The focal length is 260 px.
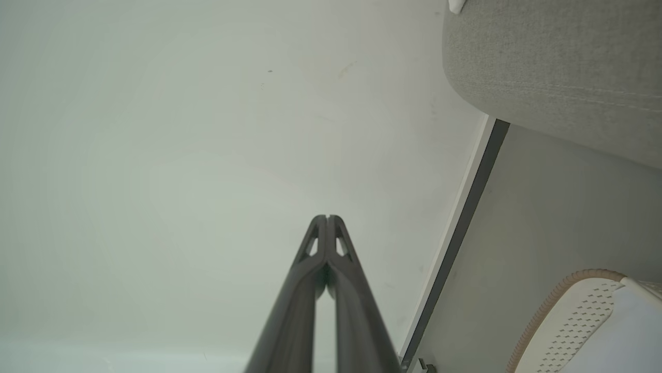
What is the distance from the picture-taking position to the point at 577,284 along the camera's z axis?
32.3cm

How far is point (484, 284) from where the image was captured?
0.697 m

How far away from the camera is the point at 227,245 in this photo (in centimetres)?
76.2

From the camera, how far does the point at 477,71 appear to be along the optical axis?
10.77 inches

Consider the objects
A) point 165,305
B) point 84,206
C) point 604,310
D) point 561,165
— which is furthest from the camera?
point 165,305

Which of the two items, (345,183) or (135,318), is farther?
(135,318)

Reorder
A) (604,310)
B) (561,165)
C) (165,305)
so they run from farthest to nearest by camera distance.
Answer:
1. (165,305)
2. (561,165)
3. (604,310)

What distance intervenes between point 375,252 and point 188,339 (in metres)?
0.768

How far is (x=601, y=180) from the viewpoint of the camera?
422 mm

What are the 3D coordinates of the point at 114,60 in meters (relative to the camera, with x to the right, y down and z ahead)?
(-0.459, -0.313, 0.525)

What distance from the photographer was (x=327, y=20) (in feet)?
1.707

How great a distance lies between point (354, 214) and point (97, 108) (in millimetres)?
677

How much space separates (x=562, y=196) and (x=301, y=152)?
57.9 centimetres

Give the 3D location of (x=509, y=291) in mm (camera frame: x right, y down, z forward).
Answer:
(450, 211, 607)

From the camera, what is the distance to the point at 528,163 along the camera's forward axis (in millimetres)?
579

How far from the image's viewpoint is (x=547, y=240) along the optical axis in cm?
51.9

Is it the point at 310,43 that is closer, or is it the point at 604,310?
the point at 604,310

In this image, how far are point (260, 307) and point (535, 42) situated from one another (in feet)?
3.067

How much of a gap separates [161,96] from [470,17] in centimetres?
61.6

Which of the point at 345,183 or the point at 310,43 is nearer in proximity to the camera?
the point at 310,43

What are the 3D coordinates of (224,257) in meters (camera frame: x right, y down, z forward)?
(-0.318, 0.158, 0.780)

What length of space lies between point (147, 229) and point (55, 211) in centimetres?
24.0

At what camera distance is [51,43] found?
1.628ft
